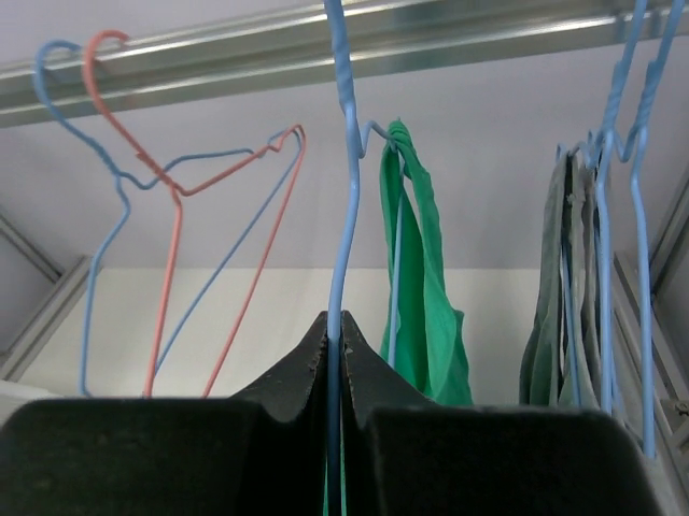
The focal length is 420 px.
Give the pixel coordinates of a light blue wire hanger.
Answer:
(353, 195)

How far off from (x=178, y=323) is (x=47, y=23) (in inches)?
19.35

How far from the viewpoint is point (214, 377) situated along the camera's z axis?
0.667m

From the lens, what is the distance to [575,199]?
31.1 centimetres

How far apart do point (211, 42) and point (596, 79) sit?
454 mm

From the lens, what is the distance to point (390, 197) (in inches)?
11.56

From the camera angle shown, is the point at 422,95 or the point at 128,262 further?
the point at 128,262

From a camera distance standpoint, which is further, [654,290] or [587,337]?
[654,290]

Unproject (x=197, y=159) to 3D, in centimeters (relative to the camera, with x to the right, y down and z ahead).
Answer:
(-23.1, -16.1, 66.1)

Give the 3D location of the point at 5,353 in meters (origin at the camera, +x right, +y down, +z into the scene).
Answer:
(-0.617, 0.167, 0.759)

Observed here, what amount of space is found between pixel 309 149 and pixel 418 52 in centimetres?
44.1

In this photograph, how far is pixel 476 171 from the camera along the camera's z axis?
590mm

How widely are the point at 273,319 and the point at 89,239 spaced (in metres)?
0.452

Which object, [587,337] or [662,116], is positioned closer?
[587,337]

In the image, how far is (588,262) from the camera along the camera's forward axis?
30.8 centimetres

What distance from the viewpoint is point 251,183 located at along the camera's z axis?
67.8 centimetres

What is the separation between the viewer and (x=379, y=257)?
75.0 cm

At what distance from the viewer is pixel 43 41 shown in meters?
0.557
